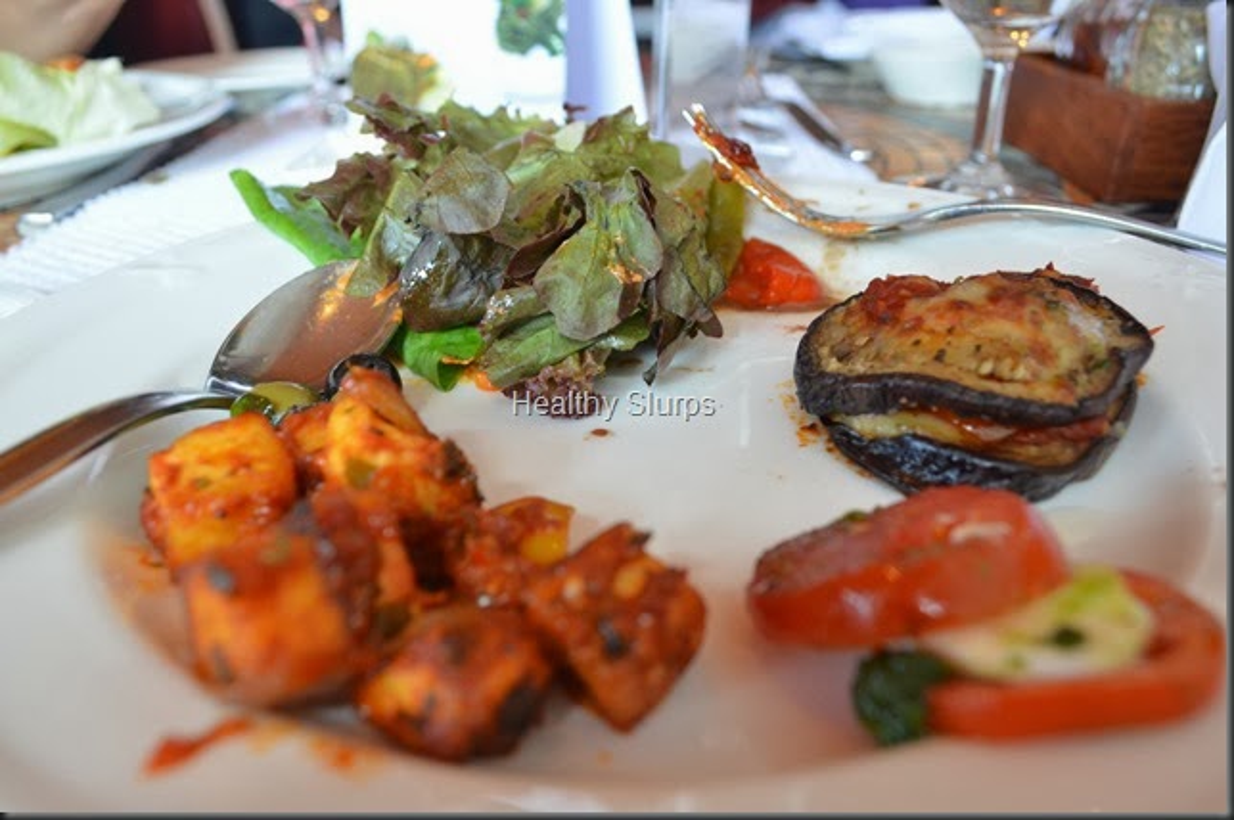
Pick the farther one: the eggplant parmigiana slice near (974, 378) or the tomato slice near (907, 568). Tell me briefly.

Probably the eggplant parmigiana slice.

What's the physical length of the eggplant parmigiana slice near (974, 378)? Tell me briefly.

7.9 cm or so.

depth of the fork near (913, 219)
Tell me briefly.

I'd estimate 40.1 cm.

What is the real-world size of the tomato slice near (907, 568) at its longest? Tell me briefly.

I'd guess 5.7 cm.

